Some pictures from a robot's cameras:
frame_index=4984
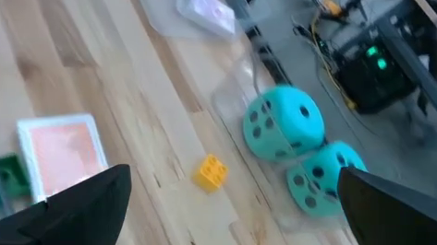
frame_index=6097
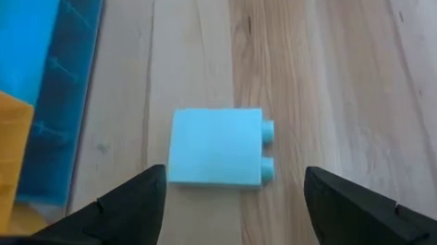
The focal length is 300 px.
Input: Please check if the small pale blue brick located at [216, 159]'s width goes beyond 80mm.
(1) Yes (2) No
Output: 2
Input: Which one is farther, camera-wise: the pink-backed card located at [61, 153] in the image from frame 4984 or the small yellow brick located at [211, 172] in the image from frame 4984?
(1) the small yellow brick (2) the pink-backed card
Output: 1
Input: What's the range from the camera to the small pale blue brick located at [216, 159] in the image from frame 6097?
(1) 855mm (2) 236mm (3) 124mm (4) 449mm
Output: 3
